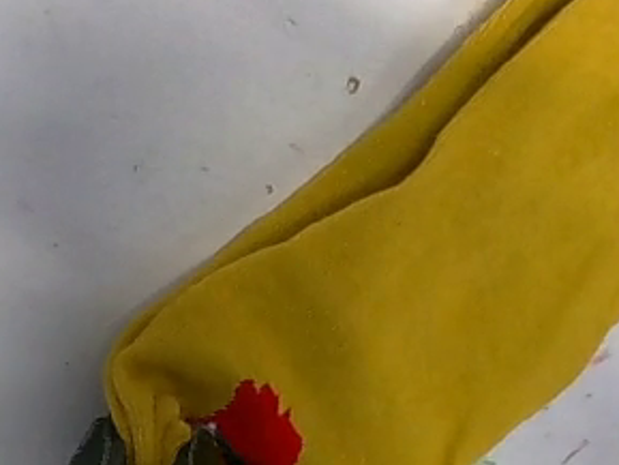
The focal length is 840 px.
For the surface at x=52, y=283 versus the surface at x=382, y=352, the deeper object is the surface at x=382, y=352.
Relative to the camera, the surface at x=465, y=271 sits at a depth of 167 millimetres.
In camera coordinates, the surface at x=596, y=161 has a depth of 175 millimetres.
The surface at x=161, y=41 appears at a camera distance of 133 millimetres.
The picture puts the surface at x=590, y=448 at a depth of 224 millimetres.
